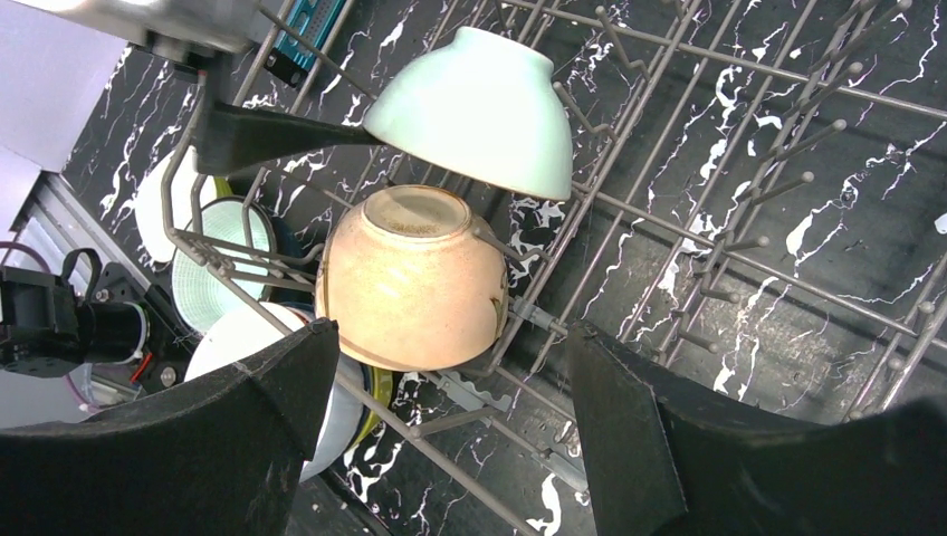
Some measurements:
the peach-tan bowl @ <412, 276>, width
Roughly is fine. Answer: Around 10 cm
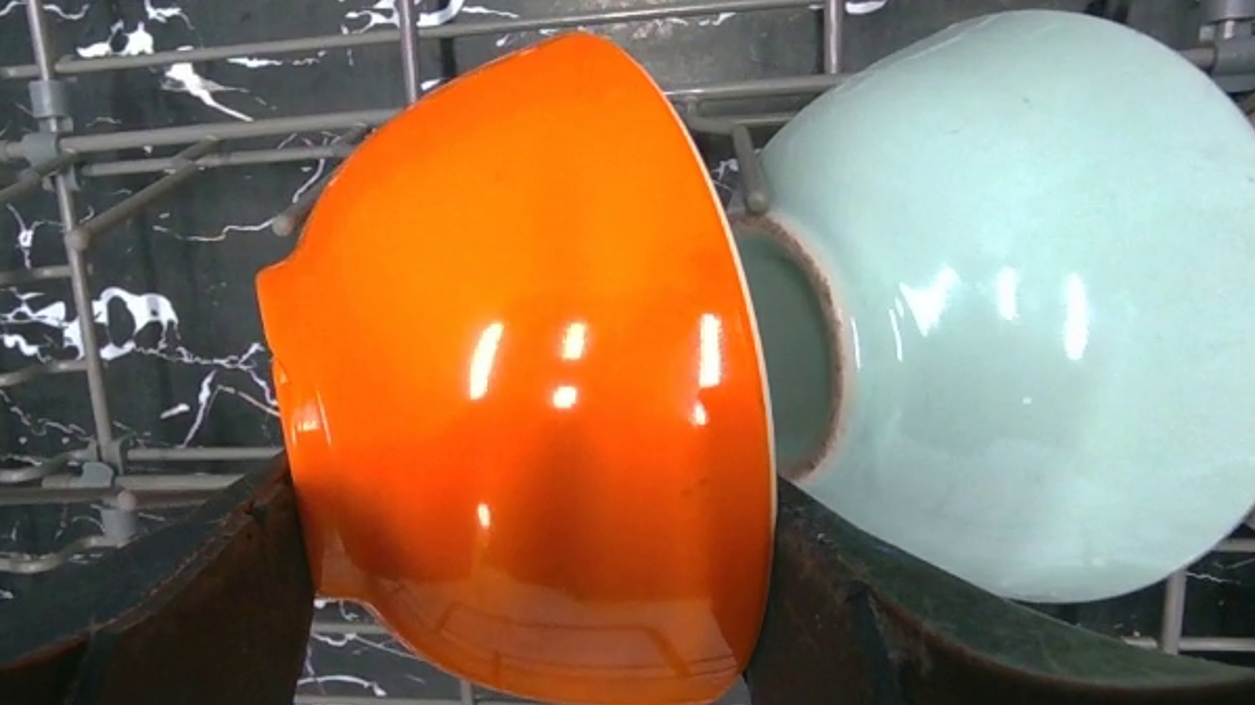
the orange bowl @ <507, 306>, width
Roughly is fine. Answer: Around 6 cm
